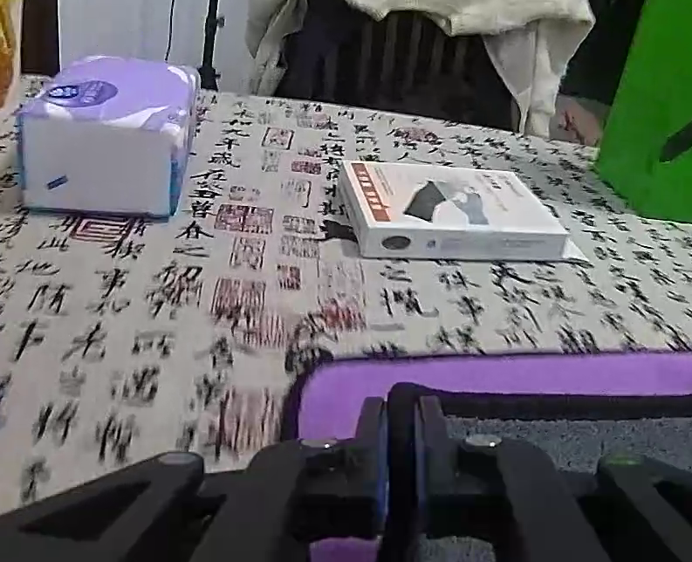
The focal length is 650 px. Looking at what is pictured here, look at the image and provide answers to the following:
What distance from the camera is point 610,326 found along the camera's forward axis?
349mm

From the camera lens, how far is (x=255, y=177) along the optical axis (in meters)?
0.449

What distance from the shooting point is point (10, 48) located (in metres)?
0.460

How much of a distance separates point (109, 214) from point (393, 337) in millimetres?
188

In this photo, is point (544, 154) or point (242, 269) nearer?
point (242, 269)

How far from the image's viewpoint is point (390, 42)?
1247mm

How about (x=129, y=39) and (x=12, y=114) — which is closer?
(x=12, y=114)

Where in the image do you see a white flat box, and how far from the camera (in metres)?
[449, 211], 0.392 metres

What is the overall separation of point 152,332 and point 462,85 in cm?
114.9

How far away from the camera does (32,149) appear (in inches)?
13.40

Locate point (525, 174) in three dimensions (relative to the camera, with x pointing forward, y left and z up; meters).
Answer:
(0.536, -0.152, 0.090)

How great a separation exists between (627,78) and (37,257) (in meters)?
0.488

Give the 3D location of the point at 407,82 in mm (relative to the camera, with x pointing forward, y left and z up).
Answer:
(1297, -122, 409)

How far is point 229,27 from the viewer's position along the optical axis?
158.9 cm

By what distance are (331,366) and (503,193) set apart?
0.688 ft

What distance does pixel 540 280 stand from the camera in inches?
15.07

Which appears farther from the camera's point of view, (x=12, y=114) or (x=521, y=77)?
(x=521, y=77)

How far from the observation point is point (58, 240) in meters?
0.342
